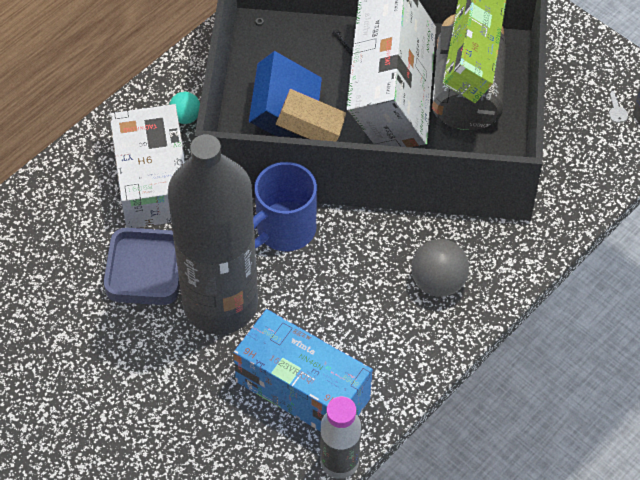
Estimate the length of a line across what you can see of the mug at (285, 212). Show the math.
Physical span ≈ 10.5 cm
Edges: (285, 162), (285, 250)
Span in pixels = 250 − 162 = 88 px
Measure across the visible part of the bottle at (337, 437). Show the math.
Physical span ≈ 4.1 cm
Edges: (321, 437), (360, 438)
Span in pixels = √((360 − 321)² + (438 − 437)²) = 39 px
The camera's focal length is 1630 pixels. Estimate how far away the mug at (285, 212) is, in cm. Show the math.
Distance = focal length × physical span ÷ span in pixels = 1630 × 10.5 ÷ 88 = 194.5 cm
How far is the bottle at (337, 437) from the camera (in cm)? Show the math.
Distance = focal length × physical span ÷ span in pixels = 1630 × 4.1 ÷ 39 = 171.4 cm
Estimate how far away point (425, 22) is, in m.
2.051
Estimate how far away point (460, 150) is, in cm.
201.4
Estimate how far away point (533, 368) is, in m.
2.595
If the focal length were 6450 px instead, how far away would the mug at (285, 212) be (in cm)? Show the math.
Distance = focal length × physical span ÷ span in pixels = 6450 × 10.5 ÷ 88 = 769.6 cm
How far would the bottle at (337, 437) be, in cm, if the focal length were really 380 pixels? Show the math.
Distance = focal length × physical span ÷ span in pixels = 380 × 4.1 ÷ 39 = 39.9 cm
